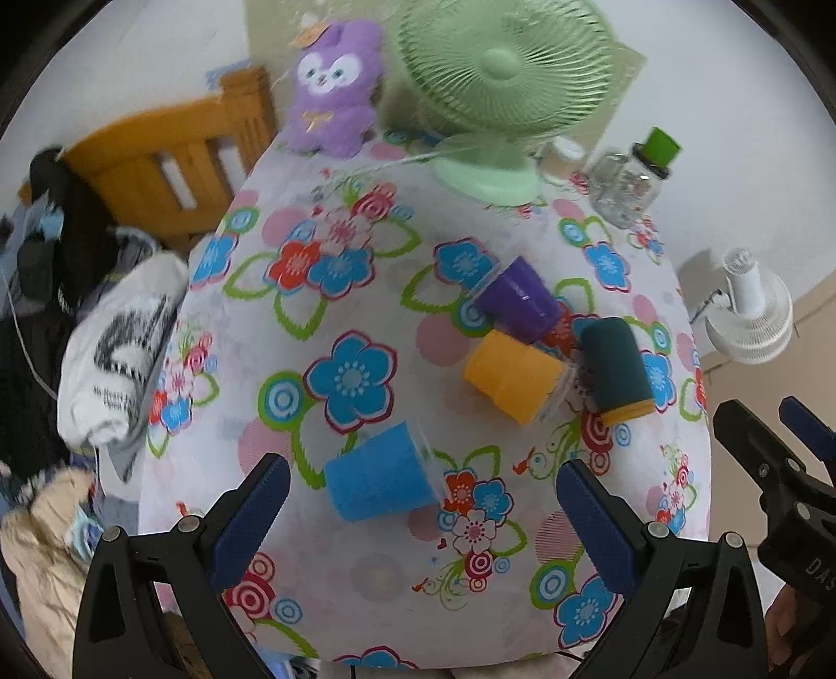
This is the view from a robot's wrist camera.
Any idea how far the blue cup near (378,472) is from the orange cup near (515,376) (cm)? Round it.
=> Roughly 13 centimeters in a straight line.
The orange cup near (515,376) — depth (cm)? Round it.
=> Looks like 25 centimeters.
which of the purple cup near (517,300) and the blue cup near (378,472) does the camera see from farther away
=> The purple cup sits farther back.
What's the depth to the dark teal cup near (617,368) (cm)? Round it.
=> Maybe 28 centimeters.
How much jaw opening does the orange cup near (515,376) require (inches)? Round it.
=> About 3 inches, judging by the image.
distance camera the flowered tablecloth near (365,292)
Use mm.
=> 323 millimeters.
